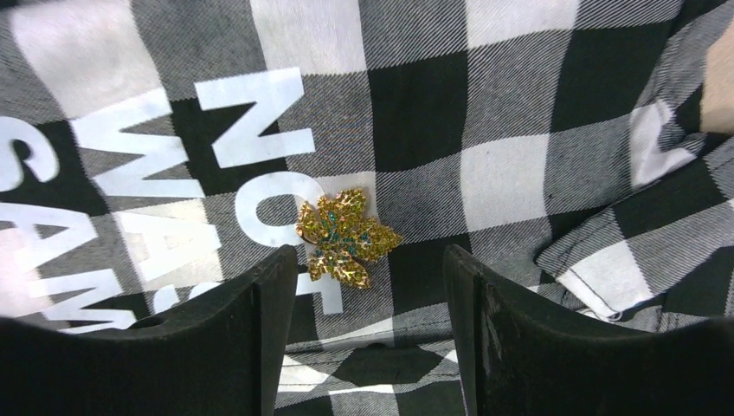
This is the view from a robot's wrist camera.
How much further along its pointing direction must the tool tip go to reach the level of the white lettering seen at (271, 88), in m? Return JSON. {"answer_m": 0.034}
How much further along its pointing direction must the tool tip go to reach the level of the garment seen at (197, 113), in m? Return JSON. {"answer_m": 0.030}
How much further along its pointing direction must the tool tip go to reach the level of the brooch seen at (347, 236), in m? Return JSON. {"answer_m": 0.008}
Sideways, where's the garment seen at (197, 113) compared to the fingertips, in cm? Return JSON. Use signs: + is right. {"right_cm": -6.1}
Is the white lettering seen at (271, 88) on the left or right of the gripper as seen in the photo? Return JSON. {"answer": "left"}
